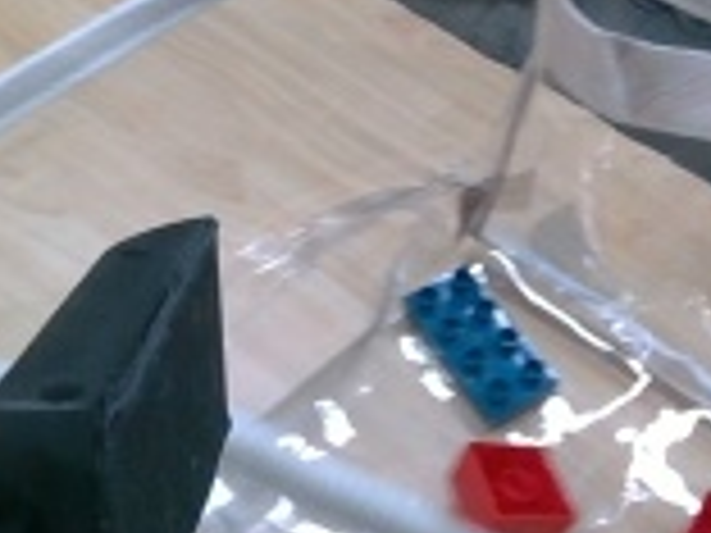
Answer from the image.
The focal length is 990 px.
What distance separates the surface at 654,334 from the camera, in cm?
40.6

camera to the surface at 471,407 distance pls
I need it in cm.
38.1

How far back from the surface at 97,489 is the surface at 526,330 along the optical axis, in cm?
34.2

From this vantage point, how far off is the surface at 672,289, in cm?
42.3

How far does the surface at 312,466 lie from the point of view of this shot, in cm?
13.8

